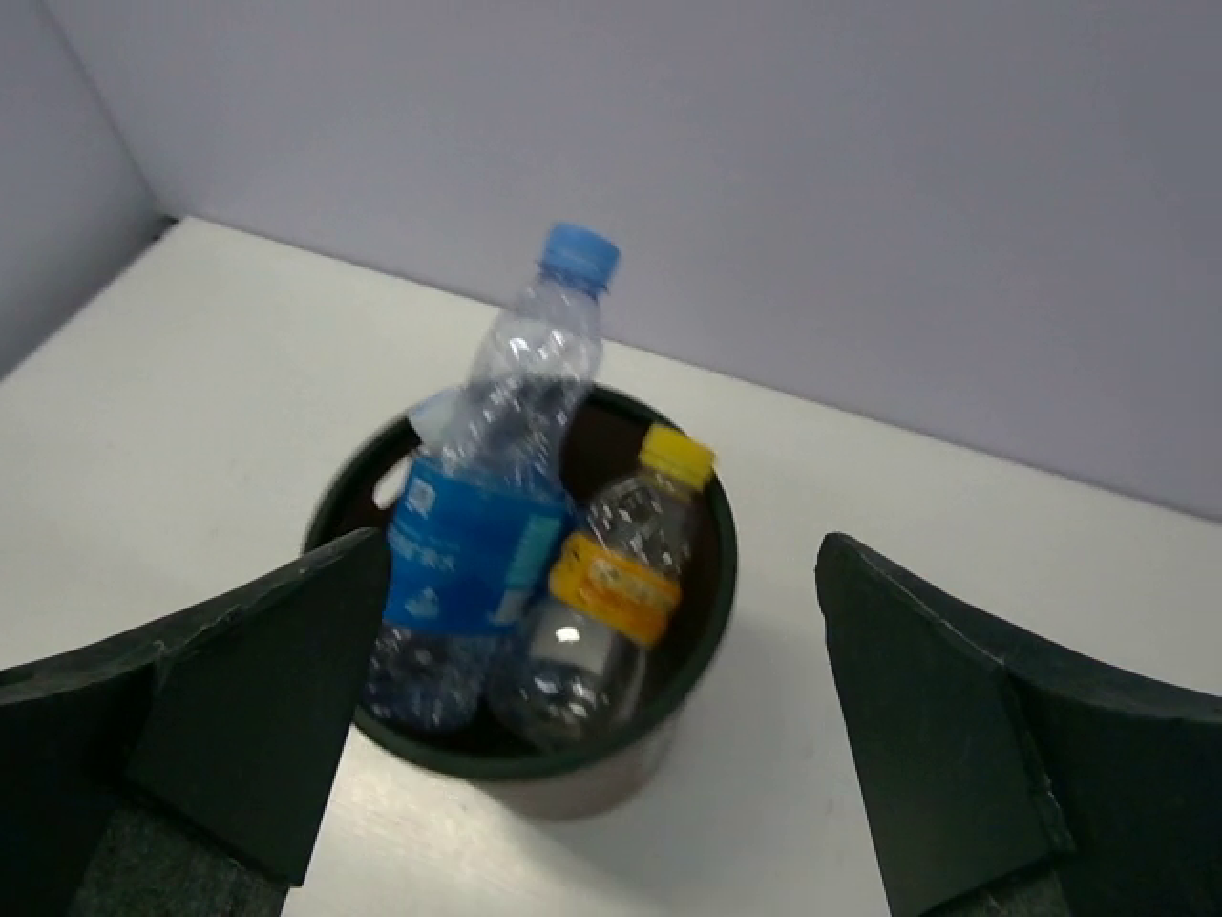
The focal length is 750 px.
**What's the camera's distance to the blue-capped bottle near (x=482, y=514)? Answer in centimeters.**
30.4 cm

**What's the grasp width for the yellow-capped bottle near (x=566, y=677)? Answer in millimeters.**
54 mm

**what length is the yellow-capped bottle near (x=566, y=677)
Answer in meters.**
0.147 m

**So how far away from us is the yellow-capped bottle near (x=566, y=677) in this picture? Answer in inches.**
12.6 in

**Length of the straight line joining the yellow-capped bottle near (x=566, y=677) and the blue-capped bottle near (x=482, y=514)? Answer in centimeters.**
8.0 cm

